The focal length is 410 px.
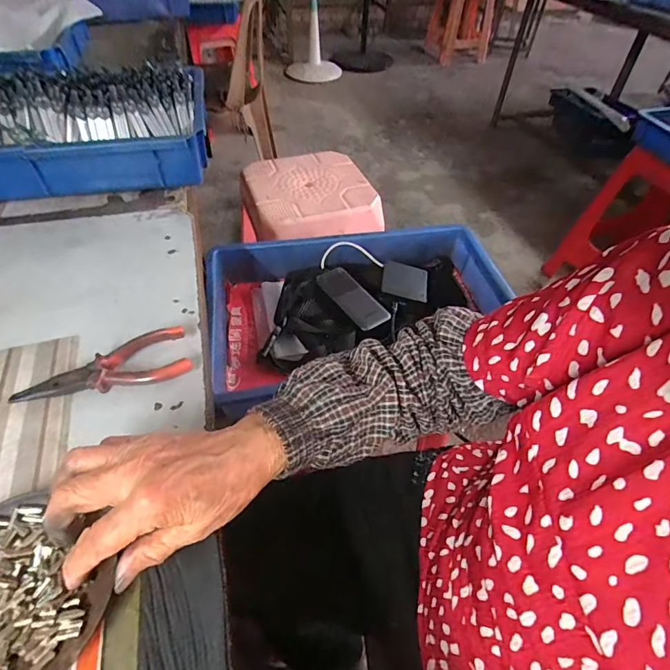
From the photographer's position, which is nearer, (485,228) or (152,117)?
(152,117)

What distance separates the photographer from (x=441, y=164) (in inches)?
90.00

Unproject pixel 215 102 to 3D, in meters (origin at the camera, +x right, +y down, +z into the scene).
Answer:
(-0.444, -0.866, 1.525)

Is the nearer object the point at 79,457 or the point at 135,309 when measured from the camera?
the point at 79,457

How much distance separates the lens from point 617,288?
0.749 feet

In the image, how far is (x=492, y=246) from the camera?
1.567 metres

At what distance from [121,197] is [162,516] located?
50.6cm

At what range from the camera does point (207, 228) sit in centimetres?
169.7

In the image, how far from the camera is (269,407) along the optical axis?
0.304 meters

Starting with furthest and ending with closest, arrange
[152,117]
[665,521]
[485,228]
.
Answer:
1. [485,228]
2. [152,117]
3. [665,521]

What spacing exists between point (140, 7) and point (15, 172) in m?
1.009

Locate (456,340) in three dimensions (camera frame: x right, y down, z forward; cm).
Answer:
(10.5, 0.5, 35.4)

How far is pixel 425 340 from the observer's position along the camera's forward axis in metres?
0.376

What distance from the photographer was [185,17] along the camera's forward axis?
128.4cm

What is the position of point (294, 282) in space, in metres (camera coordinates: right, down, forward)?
(-0.067, -0.086, 0.676)

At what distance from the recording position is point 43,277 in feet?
1.511

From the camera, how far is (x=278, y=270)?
701mm

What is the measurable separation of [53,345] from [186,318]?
125 mm

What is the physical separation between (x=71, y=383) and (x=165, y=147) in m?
0.345

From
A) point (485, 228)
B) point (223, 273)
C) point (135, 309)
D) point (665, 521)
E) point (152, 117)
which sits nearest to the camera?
point (665, 521)

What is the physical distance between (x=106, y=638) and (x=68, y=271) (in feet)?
1.238

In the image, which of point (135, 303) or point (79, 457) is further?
point (135, 303)

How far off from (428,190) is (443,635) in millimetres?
2165
